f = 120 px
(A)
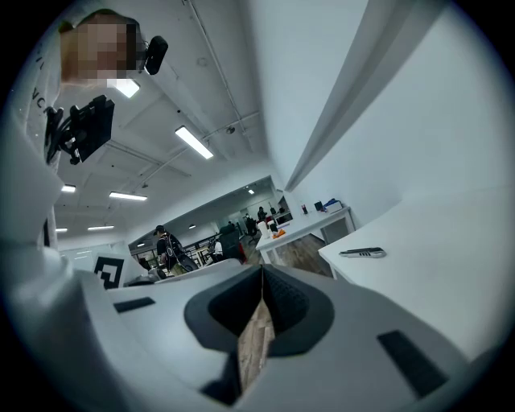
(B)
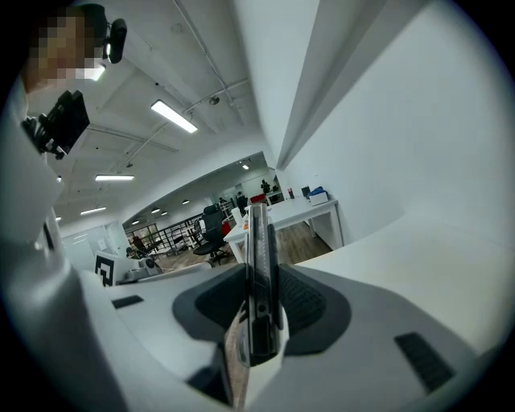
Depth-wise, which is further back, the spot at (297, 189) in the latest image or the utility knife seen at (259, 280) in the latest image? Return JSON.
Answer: {"estimate": "spot at (297, 189) in the latest image"}
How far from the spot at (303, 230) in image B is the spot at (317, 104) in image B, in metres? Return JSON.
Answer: {"estimate_m": 2.10}
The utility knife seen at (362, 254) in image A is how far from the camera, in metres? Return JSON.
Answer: {"estimate_m": 0.30}
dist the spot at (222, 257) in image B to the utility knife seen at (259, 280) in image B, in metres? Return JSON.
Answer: {"estimate_m": 2.49}
